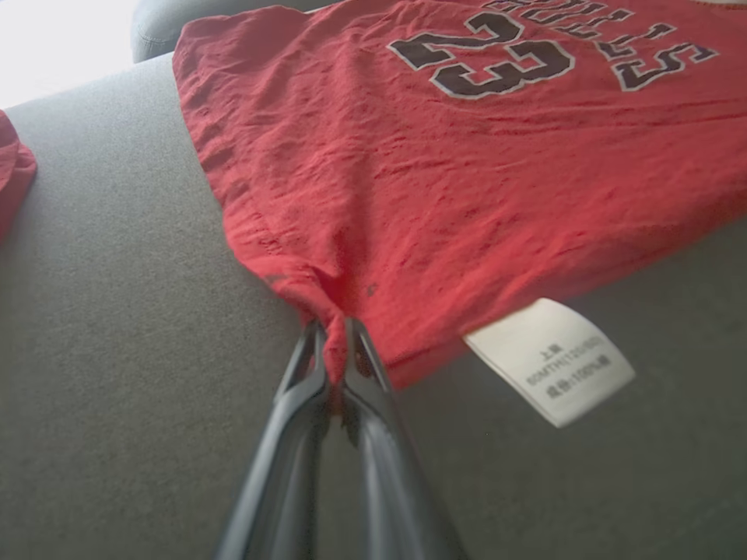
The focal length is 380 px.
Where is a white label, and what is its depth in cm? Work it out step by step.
Pixel: (550, 362)
Opposite edges: (516, 391), (587, 319)
Apparent size = √((587 - 516)² + (391 - 319)²) = 101 px
True size ≈ 2.6 cm
Depth = focal length · true size / apparent size = 380 · 2.6 / 101 = 9.8 cm
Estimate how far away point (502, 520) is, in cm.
11.7
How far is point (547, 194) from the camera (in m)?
0.150
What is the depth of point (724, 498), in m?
0.119
